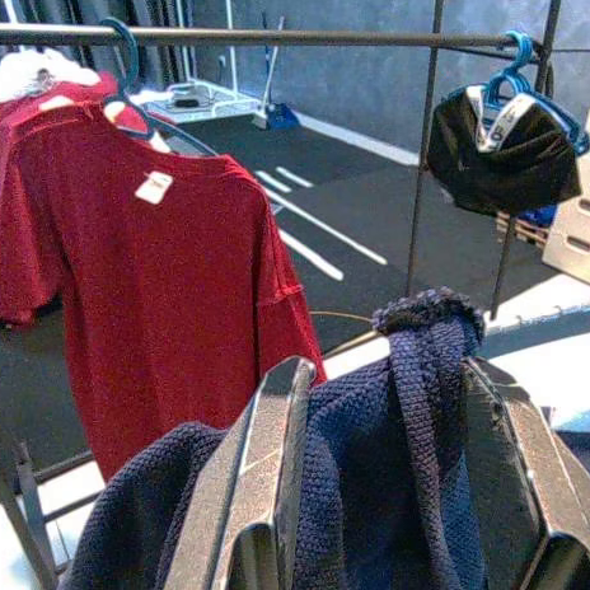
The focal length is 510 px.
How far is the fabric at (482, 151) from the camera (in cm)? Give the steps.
Actual size ≈ 28.5 cm
Edge pixels: (428, 143), (577, 167)
Size in pixels = √((577 − 428)² + (167 − 143)²) = 151 px
Depth = focal length × actual size / size in pixels = 510 × 28.5 / 151 = 96.3 cm
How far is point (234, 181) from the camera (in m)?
0.53
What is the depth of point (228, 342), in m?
0.61
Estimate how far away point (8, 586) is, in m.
0.91
